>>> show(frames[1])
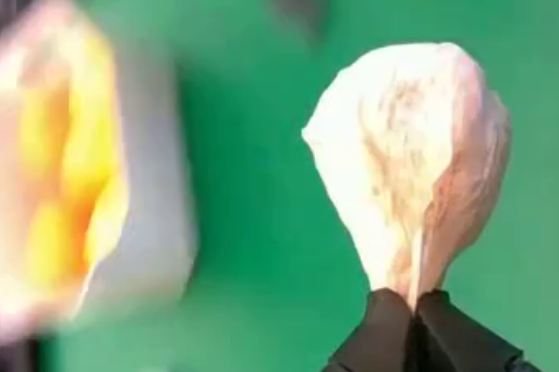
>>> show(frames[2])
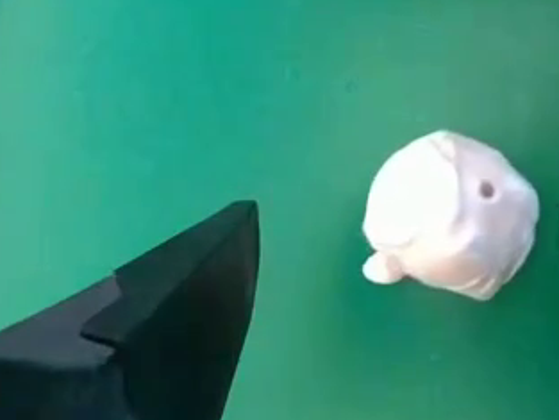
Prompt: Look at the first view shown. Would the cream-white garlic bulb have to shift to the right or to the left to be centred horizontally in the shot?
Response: left

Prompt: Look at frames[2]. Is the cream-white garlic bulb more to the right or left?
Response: right

